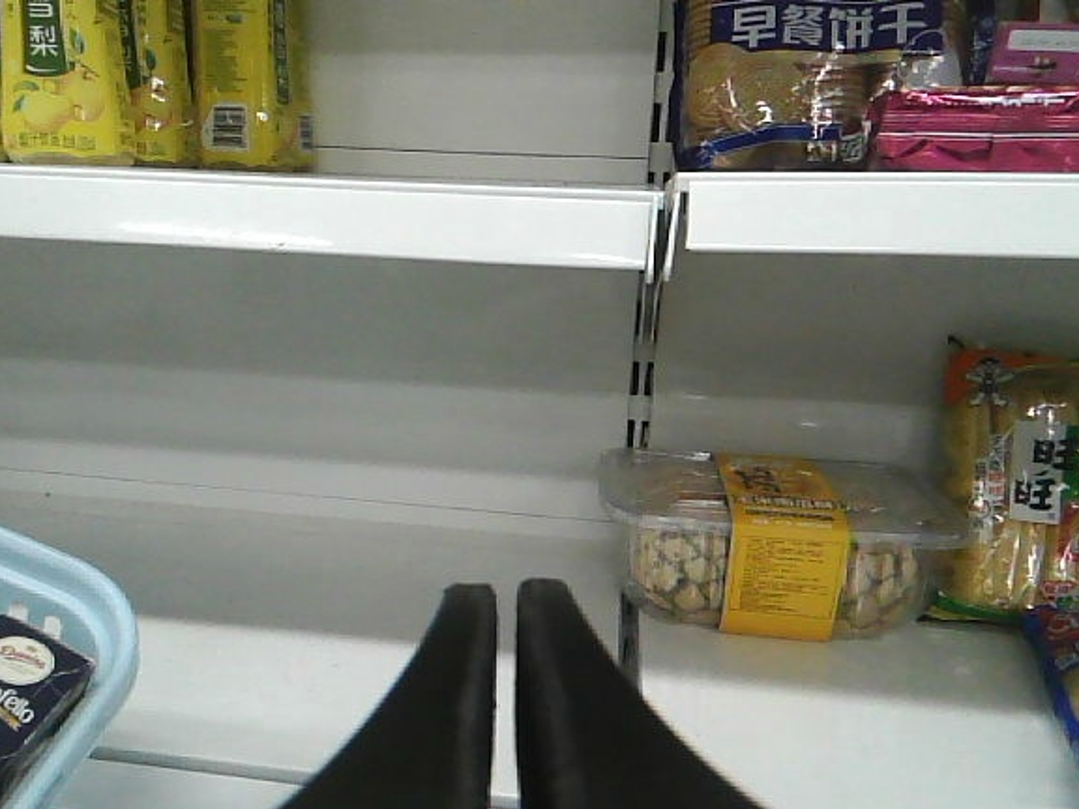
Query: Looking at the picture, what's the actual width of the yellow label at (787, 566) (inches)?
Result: Looks like 2.8 inches.
